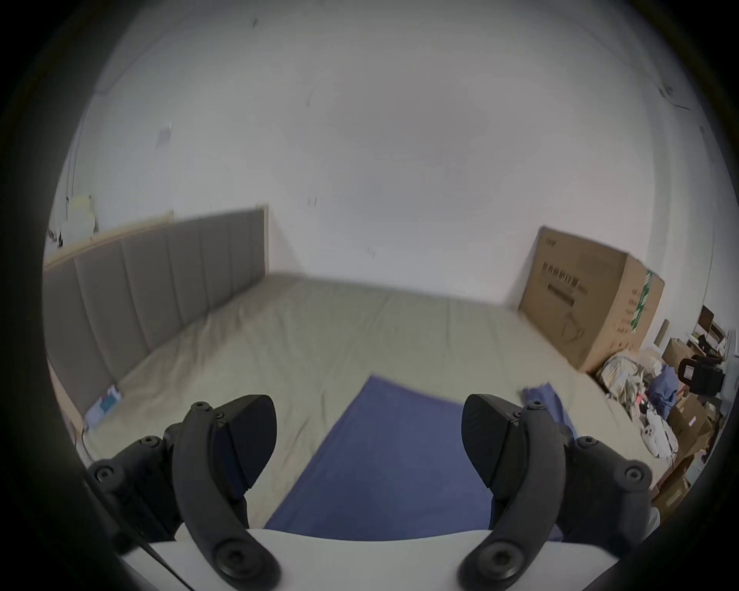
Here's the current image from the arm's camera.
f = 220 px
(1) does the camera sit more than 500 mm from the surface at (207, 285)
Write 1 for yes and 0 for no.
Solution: 1
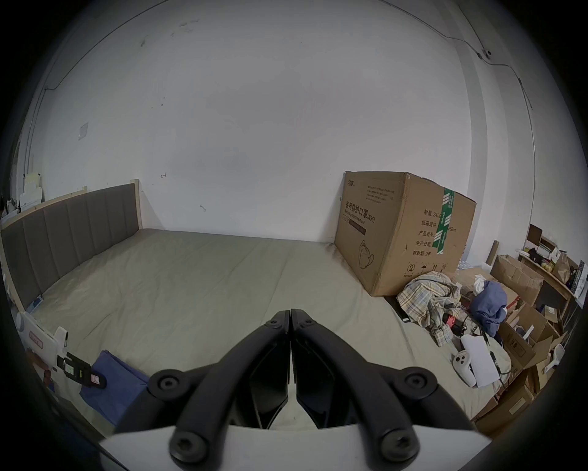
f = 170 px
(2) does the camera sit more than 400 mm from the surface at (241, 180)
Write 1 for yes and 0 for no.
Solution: 1
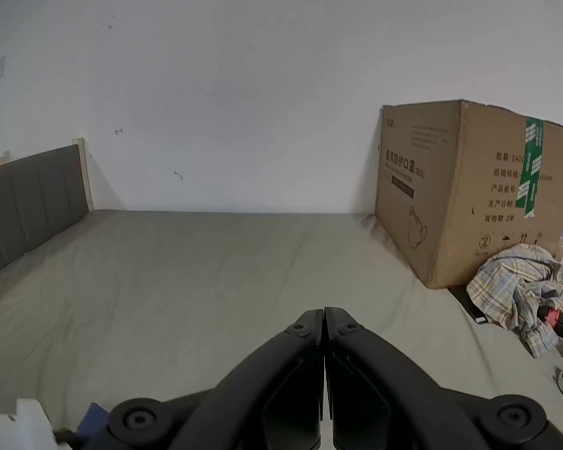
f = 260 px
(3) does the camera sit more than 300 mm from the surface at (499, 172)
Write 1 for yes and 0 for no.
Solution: 1
